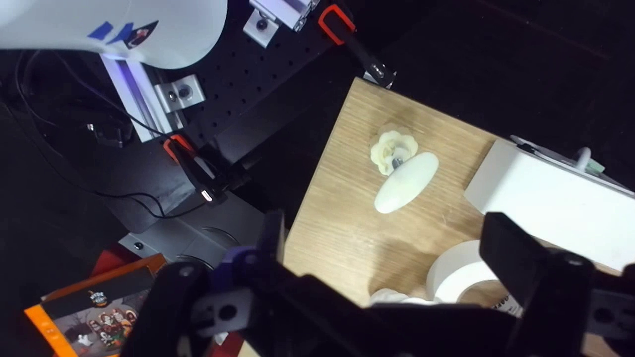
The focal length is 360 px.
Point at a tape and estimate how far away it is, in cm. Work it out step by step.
Position in the image: (449, 265)
Endpoints: (444, 252), (464, 291)
Span in the image = sqrt((464 - 444)^2 + (291 - 252)^2) = 44 px
Actual span: about 5.5 cm
Distance = focal length * actual span / span in the image = 360 * 5.5 / 44 = 45.0 cm
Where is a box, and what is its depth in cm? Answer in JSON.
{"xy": [560, 203], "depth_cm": 38.9}
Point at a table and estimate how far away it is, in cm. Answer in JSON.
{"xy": [337, 208], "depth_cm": 48.0}
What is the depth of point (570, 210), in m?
0.390
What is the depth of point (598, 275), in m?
0.115
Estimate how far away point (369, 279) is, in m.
0.512
